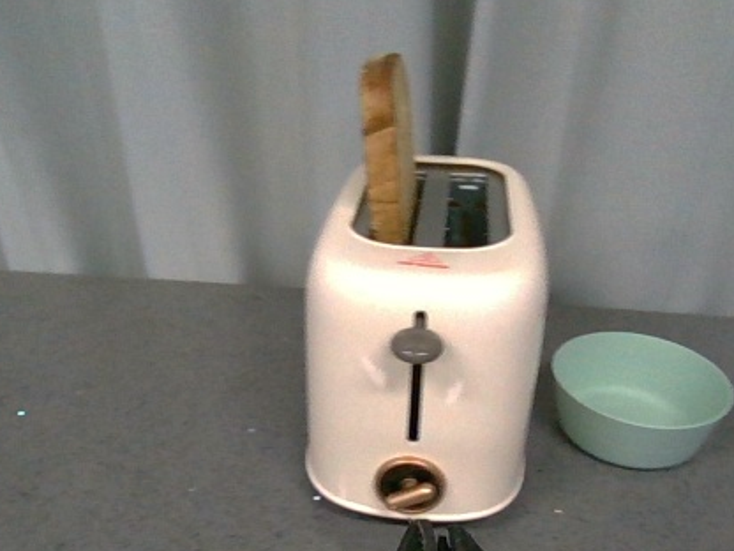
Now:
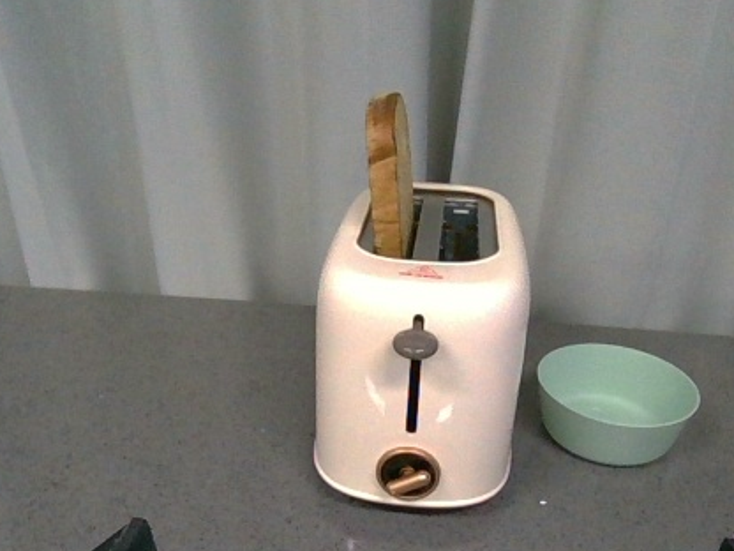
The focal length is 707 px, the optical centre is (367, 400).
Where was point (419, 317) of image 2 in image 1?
[420, 313]
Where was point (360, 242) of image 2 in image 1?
[355, 226]
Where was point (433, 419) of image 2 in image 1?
[437, 426]
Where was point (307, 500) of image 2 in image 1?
[300, 511]
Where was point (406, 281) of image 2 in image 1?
[407, 272]
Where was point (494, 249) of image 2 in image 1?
[506, 233]
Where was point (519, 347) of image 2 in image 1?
[533, 346]
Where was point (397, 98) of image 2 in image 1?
[396, 59]
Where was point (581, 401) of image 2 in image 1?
[600, 396]
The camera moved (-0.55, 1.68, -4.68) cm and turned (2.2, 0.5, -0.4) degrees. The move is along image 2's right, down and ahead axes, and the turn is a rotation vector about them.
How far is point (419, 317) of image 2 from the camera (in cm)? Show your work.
In image 1: (420, 313)
Lens distortion: small
Without the rotation = (420, 313) rotated by (-2.2, -0.5, 0.4) degrees = (414, 341)
Disparity in y = 341 - 317 = 24 px
Pixels from centre = 341 - 400 = -59 px
Depth = (focal length · move down - pixels from centre · move ahead) / disparity = (707 · 1.68 - (-59) · (-4.68)) / 24 = (1187.76 - 276.12) / 24 = 911.64 / 24 = 38.0 cm
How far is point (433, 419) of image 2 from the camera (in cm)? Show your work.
In image 1: (437, 426)
Lens distortion: small
Without the rotation = (437, 426) rotated by (-2.2, -0.5, 0.4) degrees = (431, 454)
Disparity in y = 454 - 419 = 35 px
Pixels from centre = 454 - 400 = 54 px
Depth = (focal length · move down - pixels from centre · move ahead) / disparity = (707 · 1.68 - 54 · (-4.68)) / 35 = (1187.76 - (-252.72)) / 35 = 1440.48 / 35 = 41.2 cm
